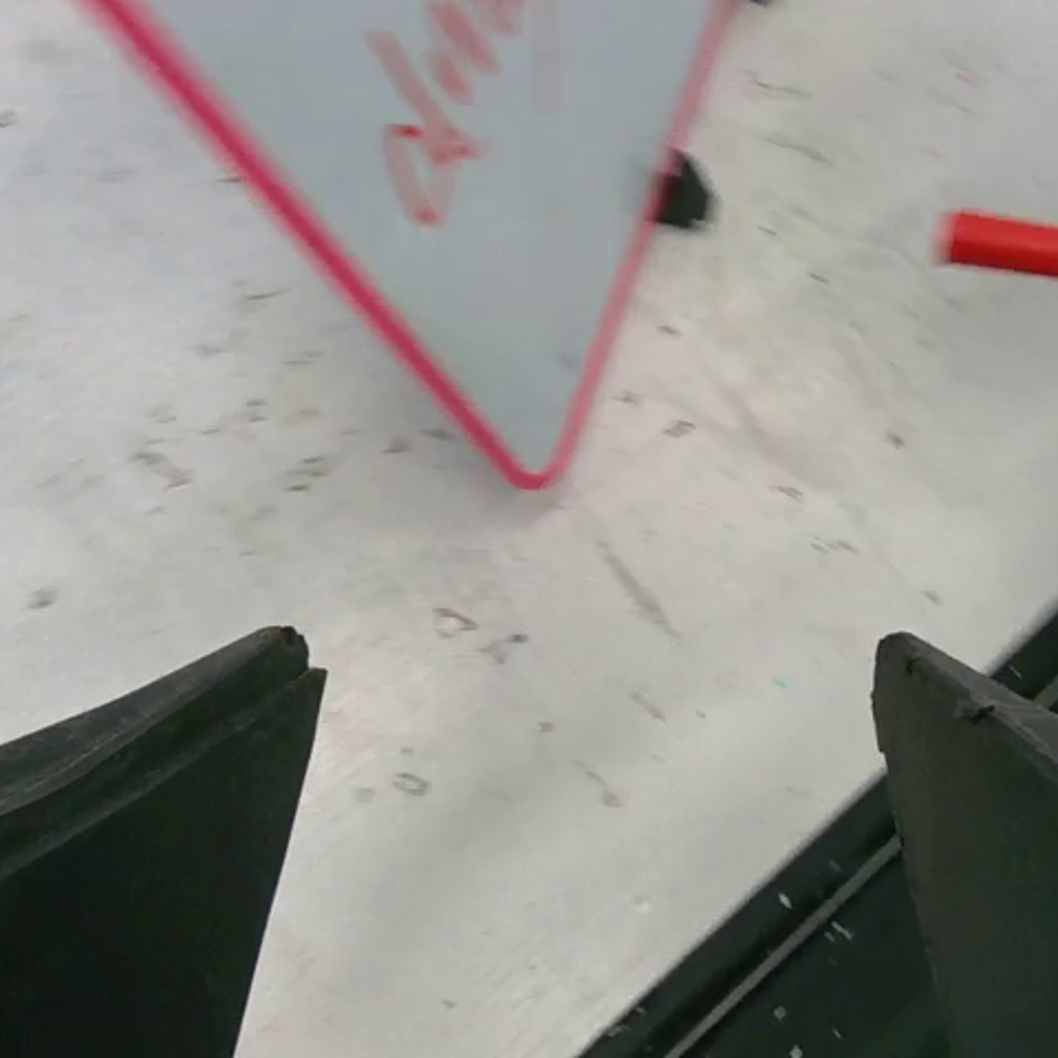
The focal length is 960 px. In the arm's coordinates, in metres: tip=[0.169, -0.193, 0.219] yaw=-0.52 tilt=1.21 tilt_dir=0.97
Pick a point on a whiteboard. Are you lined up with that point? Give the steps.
Whiteboard: pixel (448, 133)
Going straight down, the gripper lands at: (495, 762)
Offset right in the picture ≈ -0.031 m
Offset up in the picture ≈ 0.160 m
Picture right, in the arm's axes = (cos(yaw), sin(yaw)) = (cos(-0.52), sin(-0.52)) = (0.868, -0.497)
Picture up, in the arm's axes = (-sin(yaw), cos(yaw)) = (0.497, 0.868)
Move = offset right · picture right + offset up · picture up = -0.031 · (0.868, -0.497) + 0.160 · (0.497, 0.868) = (0.053, 0.154) m
Target = tip + move = (0.169, -0.193) + (0.053, 0.154) = (0.222, -0.039) m
Distance to move = √(0.053² + 0.154²) = 0.163 m
Lined up (within 0.02 m)? 0.163 ≥ 0.02, so no
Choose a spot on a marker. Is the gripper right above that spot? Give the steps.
Marker: pixel (986, 241)
Going straight down, the gripper lands at: (495, 762)
Offset right in the picture ≈ 0.089 m
Offset up in the picture ≈ 0.098 m
Picture right, in the arm's axes = (cos(yaw), sin(yaw)) = (cos(-0.52), sin(-0.52)) = (0.868, -0.497)
Picture up, in the arm's axes = (-sin(yaw), cos(yaw)) = (0.497, 0.868)
Move = offset right · picture right + offset up · picture up = 0.089 · (0.868, -0.497) + 0.098 · (0.497, 0.868) = (0.126, 0.041) m
Target = tip + move = (0.169, -0.193) + (0.126, 0.041) = (0.295, -0.152) m
Distance to move = √(0.126² + 0.041²) = 0.133 m
Lined up (within 0.02 m)? 0.133 ≥ 0.02, so no
